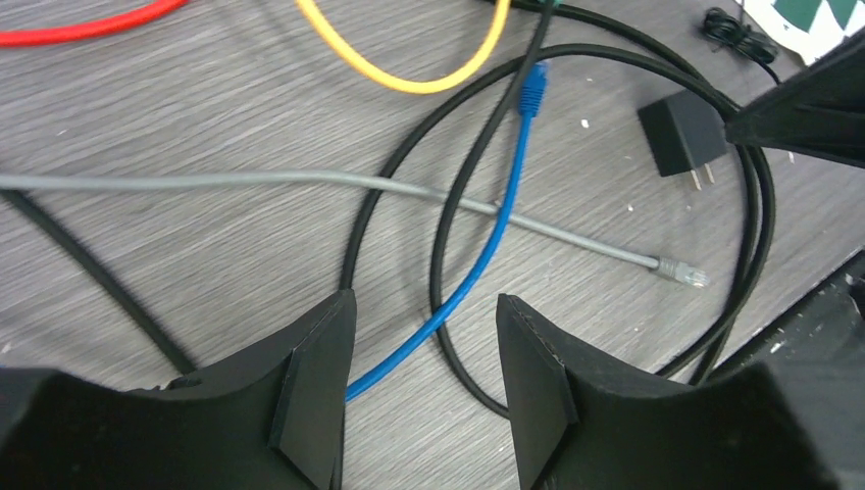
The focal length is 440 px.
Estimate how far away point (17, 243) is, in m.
0.187
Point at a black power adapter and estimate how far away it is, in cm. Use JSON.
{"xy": [682, 127], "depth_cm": 26.9}
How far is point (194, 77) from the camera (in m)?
0.210
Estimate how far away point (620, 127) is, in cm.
28.6
